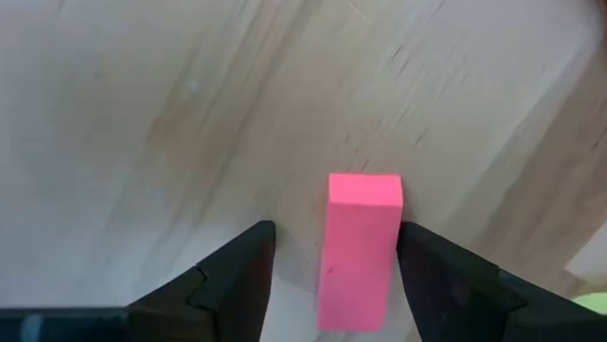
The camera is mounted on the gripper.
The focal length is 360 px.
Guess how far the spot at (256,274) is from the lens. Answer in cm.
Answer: 8.1
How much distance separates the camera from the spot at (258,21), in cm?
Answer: 8.5
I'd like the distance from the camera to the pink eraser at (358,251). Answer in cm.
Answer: 10.0
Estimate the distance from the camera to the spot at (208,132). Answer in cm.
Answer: 9.3
